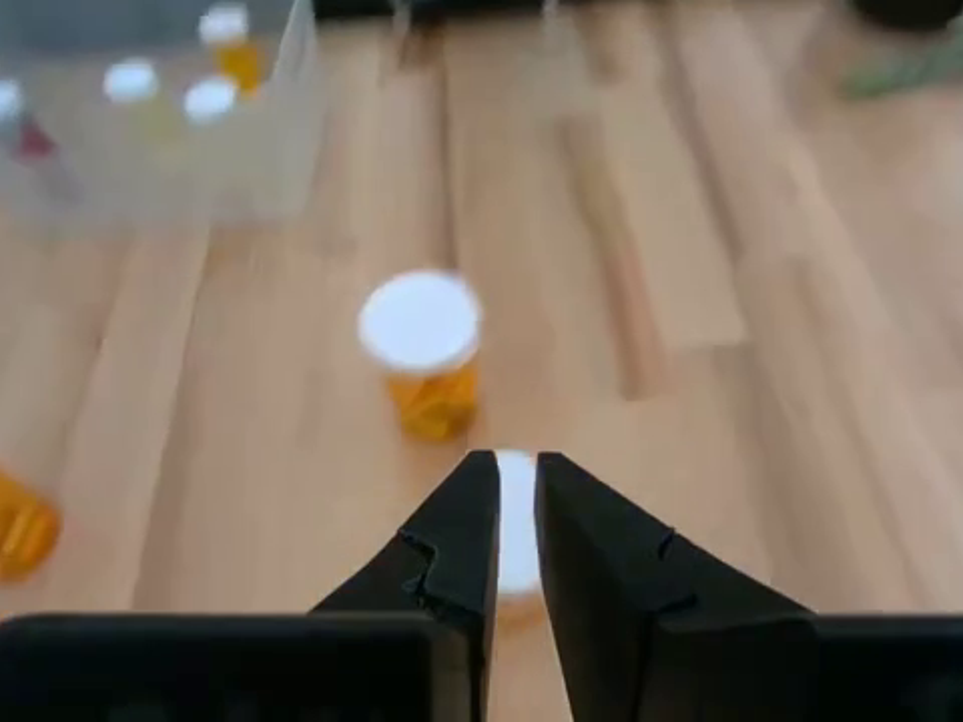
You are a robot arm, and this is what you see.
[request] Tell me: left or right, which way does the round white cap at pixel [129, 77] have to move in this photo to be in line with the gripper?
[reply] right
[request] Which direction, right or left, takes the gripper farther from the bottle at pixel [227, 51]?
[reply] right
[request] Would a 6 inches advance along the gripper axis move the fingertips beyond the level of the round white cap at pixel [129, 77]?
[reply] No.
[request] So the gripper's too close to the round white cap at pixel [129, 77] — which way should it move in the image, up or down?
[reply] down
